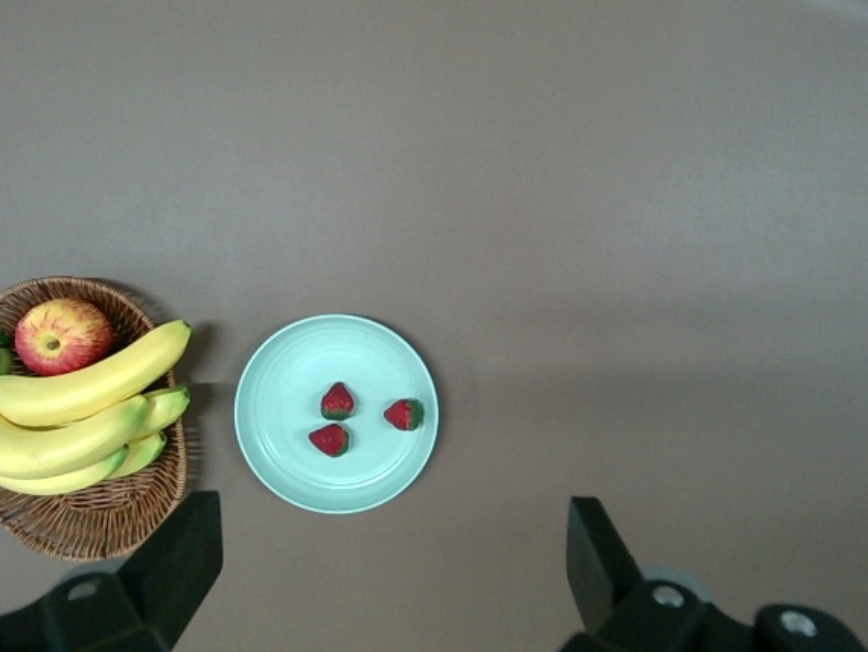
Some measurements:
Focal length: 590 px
[request] Ignore everything else; how wide is the plate seen at column 284, row 369? Reply in plain English.
[reply] Close to 20.0 cm.
